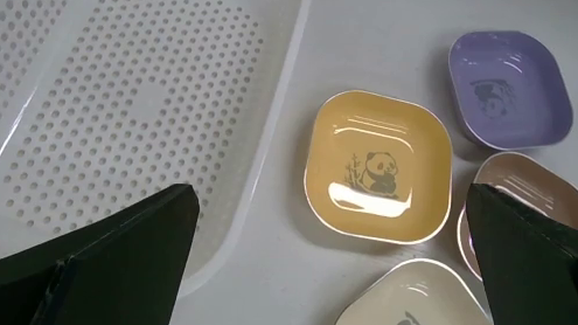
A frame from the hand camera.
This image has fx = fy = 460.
To bring the orange-yellow plate at (380, 154) to the middle of the view, should the image content be dragged right or left? Answer: Left
Panning which way, right or left, would carry the orange-yellow plate at (380, 154) out of view before it ever reaches the centre? Answer: Left
